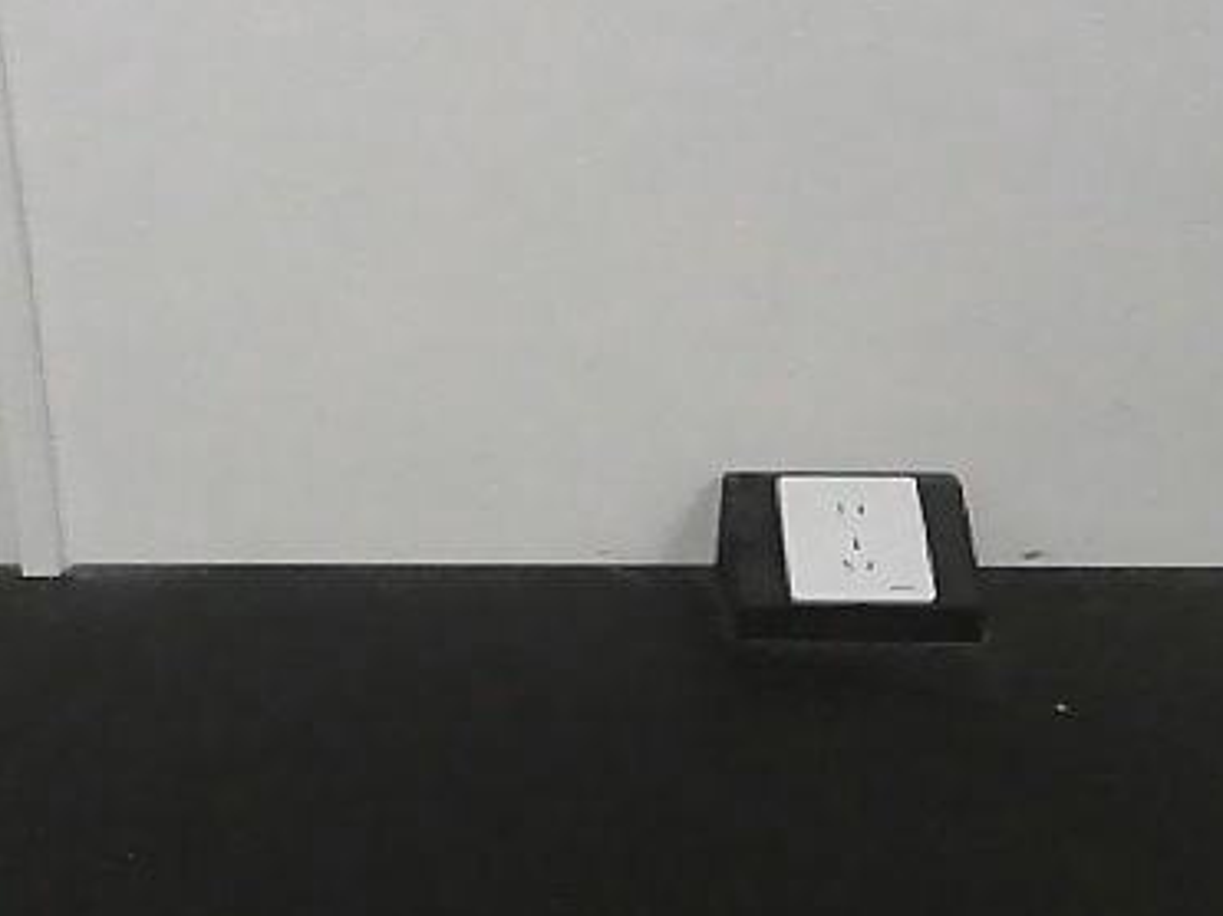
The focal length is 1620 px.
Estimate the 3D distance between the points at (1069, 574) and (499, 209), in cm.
44.3
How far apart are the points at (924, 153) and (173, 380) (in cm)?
46.8
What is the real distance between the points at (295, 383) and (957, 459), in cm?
41.7
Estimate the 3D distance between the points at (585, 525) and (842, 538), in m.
0.164
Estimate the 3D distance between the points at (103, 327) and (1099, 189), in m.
0.597
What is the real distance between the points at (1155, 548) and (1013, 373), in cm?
16.6
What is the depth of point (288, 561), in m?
1.052
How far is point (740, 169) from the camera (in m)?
0.941
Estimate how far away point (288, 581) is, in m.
1.026
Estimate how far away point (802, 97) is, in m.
0.922
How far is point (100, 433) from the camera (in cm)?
101.3
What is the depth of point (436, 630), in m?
0.981
